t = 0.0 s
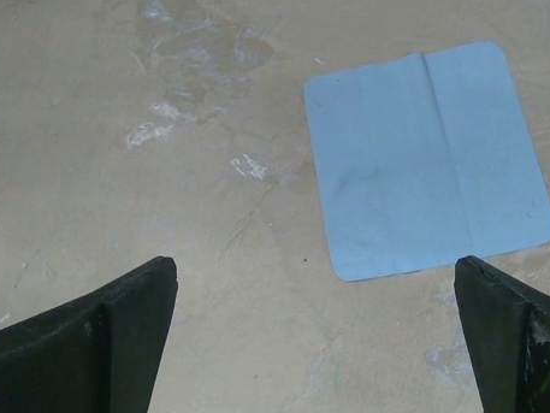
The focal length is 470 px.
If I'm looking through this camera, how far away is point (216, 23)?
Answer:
33.1cm
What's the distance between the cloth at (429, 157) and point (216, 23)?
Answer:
17.1cm
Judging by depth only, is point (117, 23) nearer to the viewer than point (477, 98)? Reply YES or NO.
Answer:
NO
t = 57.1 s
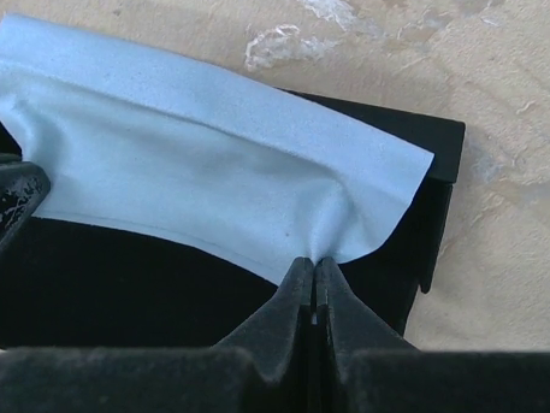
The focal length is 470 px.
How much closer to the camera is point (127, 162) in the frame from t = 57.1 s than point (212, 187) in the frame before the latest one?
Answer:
15.3cm
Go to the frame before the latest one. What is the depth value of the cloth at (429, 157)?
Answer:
29.0cm
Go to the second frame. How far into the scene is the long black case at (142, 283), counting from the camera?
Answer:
16.5cm
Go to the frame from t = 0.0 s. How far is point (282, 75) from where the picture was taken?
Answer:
31.6cm
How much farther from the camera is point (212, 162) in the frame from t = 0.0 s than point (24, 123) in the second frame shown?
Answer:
15.8cm
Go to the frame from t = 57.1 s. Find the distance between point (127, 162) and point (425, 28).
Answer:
10.9cm
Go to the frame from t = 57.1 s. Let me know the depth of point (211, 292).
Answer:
16.1cm
